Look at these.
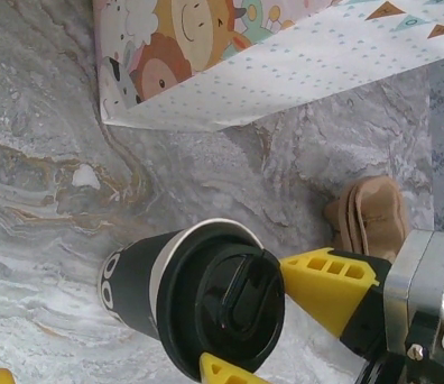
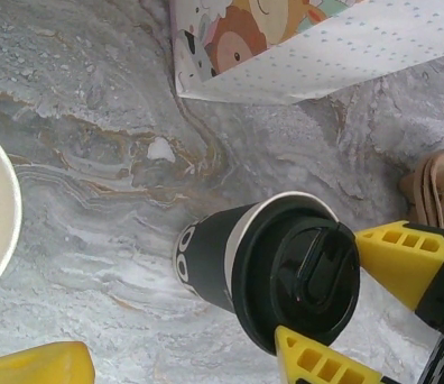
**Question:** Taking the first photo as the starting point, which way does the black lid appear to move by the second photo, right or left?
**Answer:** right

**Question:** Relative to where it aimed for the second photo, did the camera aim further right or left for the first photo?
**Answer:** right

